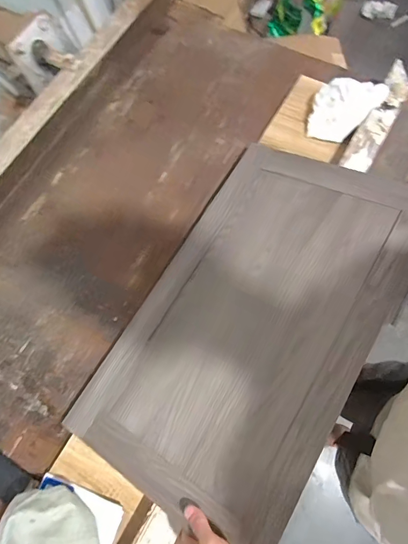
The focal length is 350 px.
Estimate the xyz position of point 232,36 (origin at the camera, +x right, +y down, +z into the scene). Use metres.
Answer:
(0.076, -0.580, 0.904)

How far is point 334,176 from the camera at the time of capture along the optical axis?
25.68 inches

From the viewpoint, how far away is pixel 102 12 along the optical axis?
4.325 ft

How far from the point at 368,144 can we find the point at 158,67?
555 millimetres

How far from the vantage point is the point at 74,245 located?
2.486 ft

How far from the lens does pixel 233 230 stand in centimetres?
68.3

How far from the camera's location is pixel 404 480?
353 mm

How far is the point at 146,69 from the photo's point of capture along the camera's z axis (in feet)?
3.063

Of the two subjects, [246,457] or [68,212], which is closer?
[246,457]

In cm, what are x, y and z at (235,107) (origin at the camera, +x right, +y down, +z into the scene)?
(8.2, -40.6, 89.5)

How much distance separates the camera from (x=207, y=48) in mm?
903

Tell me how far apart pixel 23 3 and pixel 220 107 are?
680mm

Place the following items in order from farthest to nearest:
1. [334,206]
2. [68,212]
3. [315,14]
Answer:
[315,14] > [68,212] > [334,206]

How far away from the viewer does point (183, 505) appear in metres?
0.480

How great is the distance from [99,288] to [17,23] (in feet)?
2.350

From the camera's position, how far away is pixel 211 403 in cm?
55.6

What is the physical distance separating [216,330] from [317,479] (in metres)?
0.944

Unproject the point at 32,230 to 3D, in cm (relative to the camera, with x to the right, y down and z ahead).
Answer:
(-34.8, -8.0, 75.3)

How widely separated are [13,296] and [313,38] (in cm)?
134.0

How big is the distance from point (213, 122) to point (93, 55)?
0.347 meters

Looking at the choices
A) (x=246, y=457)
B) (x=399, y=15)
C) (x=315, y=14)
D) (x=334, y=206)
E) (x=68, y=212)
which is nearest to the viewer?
(x=246, y=457)

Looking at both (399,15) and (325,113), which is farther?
(399,15)

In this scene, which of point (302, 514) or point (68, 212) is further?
point (302, 514)
